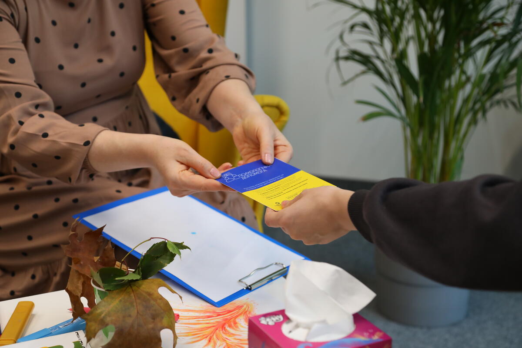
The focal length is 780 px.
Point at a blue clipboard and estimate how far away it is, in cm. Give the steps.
Position in the image: (179, 280)
Edge pixels: (77, 214), (284, 274)
Span in the image = √((284 − 77)² + (274 − 214)²) = 216 px
True span ≈ 28.0 cm
Distance = focal length × true span ÷ span in the image = 780 × 28.0 ÷ 216 = 101.1 cm
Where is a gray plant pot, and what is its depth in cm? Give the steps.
Position in the image: (416, 296)
Edge pixels: (376, 279), (464, 316)
Span in the image = √((464 − 376)² + (316 − 279)²) = 95 px
True span ≈ 21.3 cm
Distance = focal length × true span ÷ span in the image = 780 × 21.3 ÷ 95 = 174.9 cm
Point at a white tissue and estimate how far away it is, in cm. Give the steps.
Position in the image: (322, 301)
Edge pixels: (283, 324), (363, 285)
Span in the image = √((363 − 283)² + (324 − 285)²) = 89 px
True span ≈ 9.1 cm
Distance = focal length × true span ÷ span in the image = 780 × 9.1 ÷ 89 = 79.8 cm
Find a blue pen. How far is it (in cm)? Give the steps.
Position in the image: (56, 329)
Edge pixels: (16, 341), (84, 322)
Span in the image = √((84 − 16)² + (341 − 322)²) = 71 px
True span ≈ 8.2 cm
Distance = focal length × true span ÷ span in the image = 780 × 8.2 ÷ 71 = 90.1 cm
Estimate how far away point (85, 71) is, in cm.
125.2
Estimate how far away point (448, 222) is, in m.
0.792
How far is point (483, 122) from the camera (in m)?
2.339
